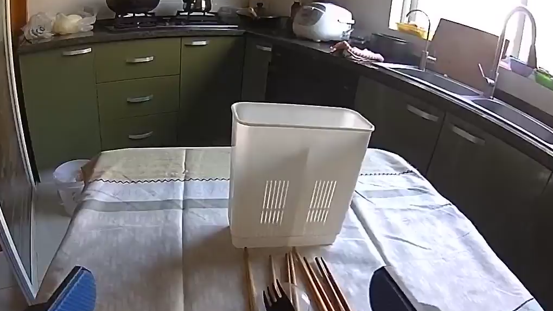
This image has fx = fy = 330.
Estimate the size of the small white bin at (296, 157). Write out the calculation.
True size ≈ 16.3 cm
Edges: (298, 245), (302, 105)
Apparent size = √((302 - 298)² + (245 - 105)²) = 140 px
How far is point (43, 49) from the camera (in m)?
1.361
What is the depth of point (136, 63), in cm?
163.7
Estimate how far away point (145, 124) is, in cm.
184.1
